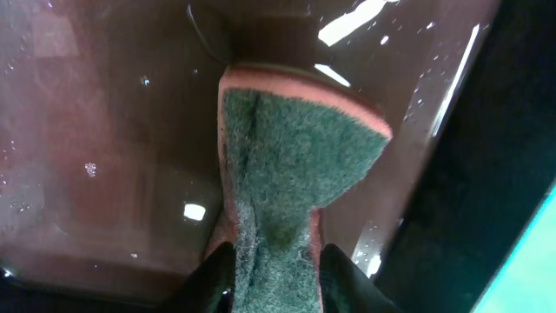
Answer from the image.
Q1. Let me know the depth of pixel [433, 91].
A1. Close to 10.1 centimeters.

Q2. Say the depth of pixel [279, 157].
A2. The depth is 7.9 centimeters.

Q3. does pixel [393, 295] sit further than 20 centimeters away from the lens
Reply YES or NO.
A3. NO

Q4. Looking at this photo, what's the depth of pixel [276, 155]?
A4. Maybe 7.8 centimeters.

